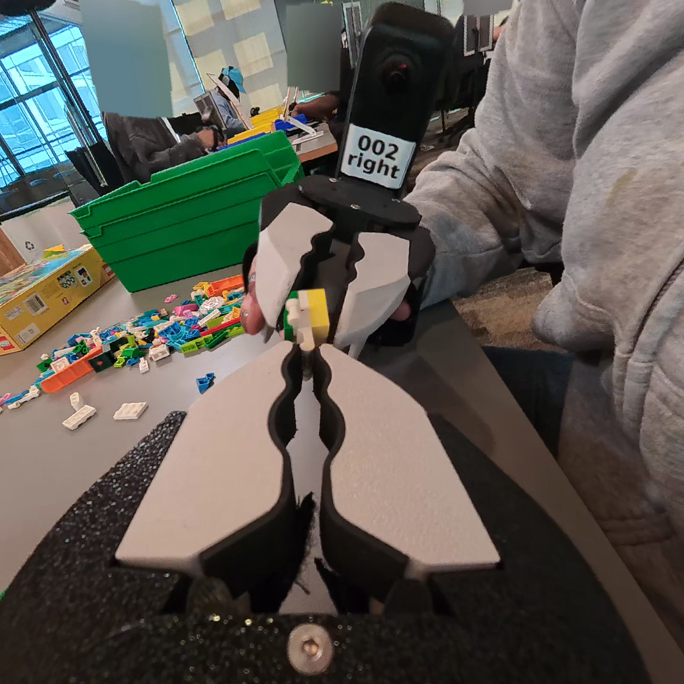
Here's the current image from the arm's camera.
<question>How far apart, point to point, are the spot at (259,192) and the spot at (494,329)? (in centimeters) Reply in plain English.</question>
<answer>Around 127.4 cm.</answer>
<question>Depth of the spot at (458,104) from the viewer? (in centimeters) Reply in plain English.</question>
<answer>Somewhere near 360.6 cm.</answer>
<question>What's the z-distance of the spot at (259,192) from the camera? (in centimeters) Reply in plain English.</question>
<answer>Its depth is about 50.2 cm.</answer>
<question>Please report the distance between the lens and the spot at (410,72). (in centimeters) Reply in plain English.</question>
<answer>It's 20.8 cm away.</answer>
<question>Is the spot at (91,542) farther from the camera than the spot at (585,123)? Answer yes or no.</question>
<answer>no</answer>
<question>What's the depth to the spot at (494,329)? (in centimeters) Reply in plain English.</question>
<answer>Maybe 157.0 cm.</answer>
